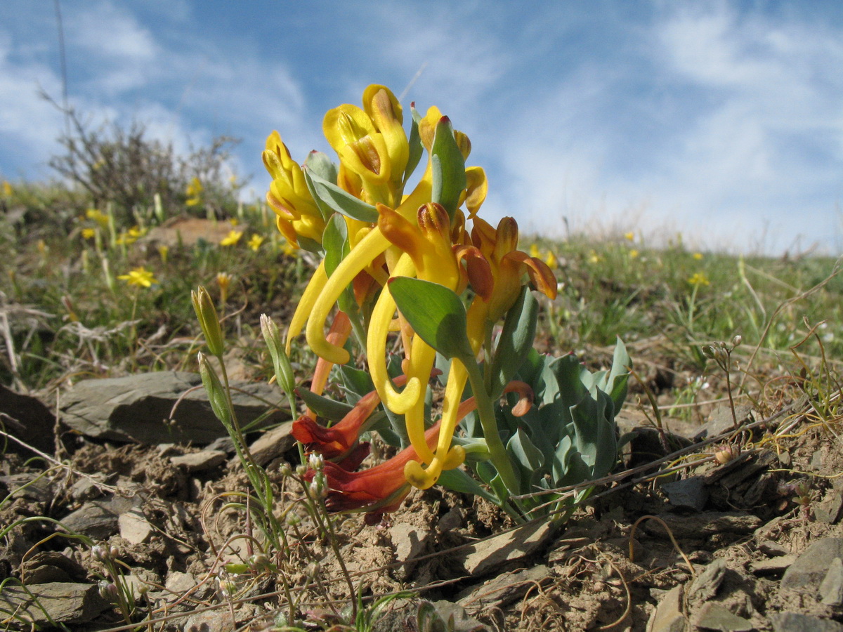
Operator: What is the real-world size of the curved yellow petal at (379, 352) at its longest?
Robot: 5.2 centimetres
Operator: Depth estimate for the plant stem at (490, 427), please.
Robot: 20.1 centimetres
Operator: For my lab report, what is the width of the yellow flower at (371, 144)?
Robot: 2.0 centimetres
